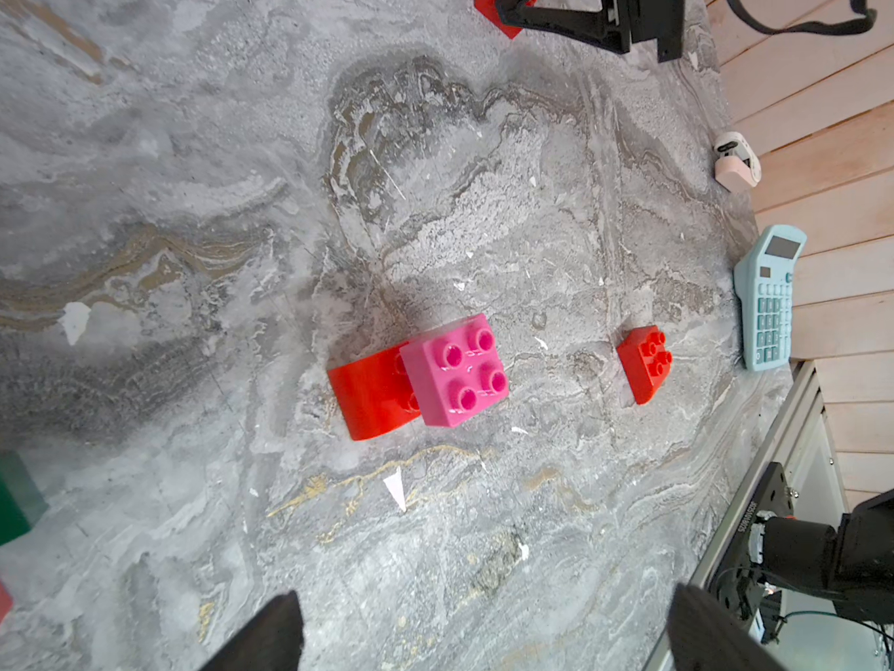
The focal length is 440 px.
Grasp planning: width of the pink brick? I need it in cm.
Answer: The breadth of the pink brick is about 3.5 centimeters.
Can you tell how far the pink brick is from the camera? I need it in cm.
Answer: From where the picture was taken, the pink brick is about 16.3 centimeters away.
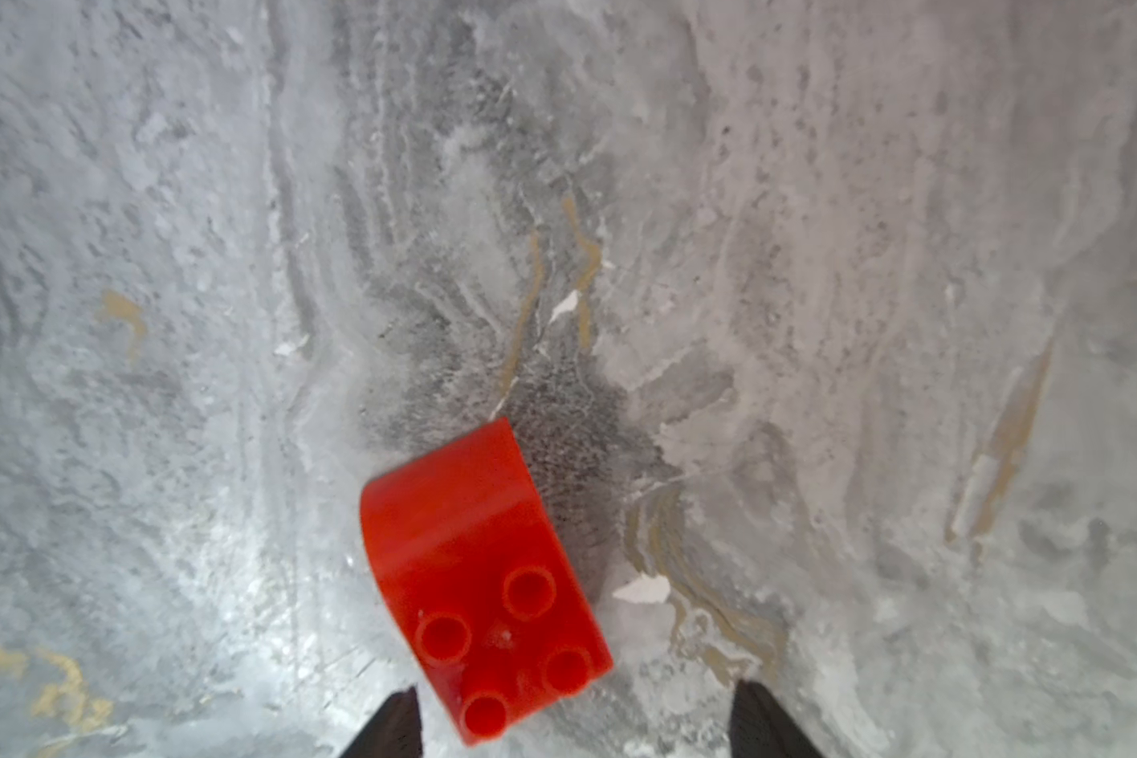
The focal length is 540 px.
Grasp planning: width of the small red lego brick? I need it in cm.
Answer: The breadth of the small red lego brick is about 3.0 centimeters.
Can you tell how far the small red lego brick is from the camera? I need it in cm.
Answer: From where the picture was taken, the small red lego brick is about 9.2 centimeters away.
